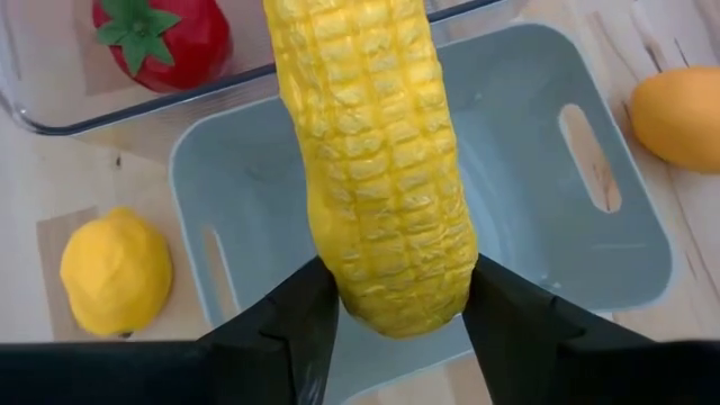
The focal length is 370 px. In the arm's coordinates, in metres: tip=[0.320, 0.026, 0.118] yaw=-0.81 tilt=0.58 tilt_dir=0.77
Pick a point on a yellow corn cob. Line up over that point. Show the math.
Yellow corn cob: at (356, 57)
Where the gripper would land: (398, 269)
Error right in the image ≈ -0.012 m
Error up in the image ≈ 0.040 m
Image right, in the arm's axes = (cos(yaw), sin(yaw)) = (cos(-0.81), sin(-0.81)) = (0.689, -0.724)
Image up, in the arm's axes = (-sin(yaw), cos(yaw)) = (0.724, 0.689)
Move = error right × image right + error up × image up = -0.012 × (0.689, -0.724) + 0.040 × (0.724, 0.689) = (0.021, 0.036) m
Target = tip + move = (0.320, 0.026) + (0.021, 0.036) = (0.341, 0.062) m
Length of the move = √(0.021² + 0.036²) = 0.042 m
Lined up before moving (within 0.02 m)? 0.042 ≥ 0.02, so no
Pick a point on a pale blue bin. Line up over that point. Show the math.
Pale blue bin: at (591, 253)
Where the gripper would land: (398, 269)
Error right in the image ≈ 0.110 m
Error up in the image ≈ 0.013 m
Image right, in the arm's axes = (cos(yaw), sin(yaw)) = (cos(-0.81), sin(-0.81)) = (0.689, -0.724)
Image up, in the arm's axes = (-sin(yaw), cos(yaw)) = (0.724, 0.689)
Move = error right × image right + error up × image up = 0.110 × (0.689, -0.724) + 0.013 × (0.724, 0.689) = (0.085, -0.071) m
Target = tip + move = (0.320, 0.026) + (0.085, -0.071) = (0.405, -0.045) m
Length of the move = √(0.085² + (-0.071)²) = 0.111 m
Lined up before moving (within 0.02 m)? 0.111 ≥ 0.02, so no
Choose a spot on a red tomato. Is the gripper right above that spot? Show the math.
Red tomato: at (198, 39)
Where the gripper would land: (398, 269)
Error right in the image ≈ -0.099 m
Error up in the image ≈ 0.123 m
Image right, in the arm's axes = (cos(yaw), sin(yaw)) = (cos(-0.81), sin(-0.81)) = (0.689, -0.724)
Image up, in the arm's axes = (-sin(yaw), cos(yaw)) = (0.724, 0.689)
Move = error right × image right + error up × image up = -0.099 × (0.689, -0.724) + 0.123 × (0.724, 0.689) = (0.021, 0.156) m
Target = tip + move = (0.320, 0.026) + (0.021, 0.156) = (0.341, 0.182) m
Length of the move = √(0.021² + 0.156²) = 0.157 m
Lined up (within 0.02 m)? 0.157 ≥ 0.02, so no
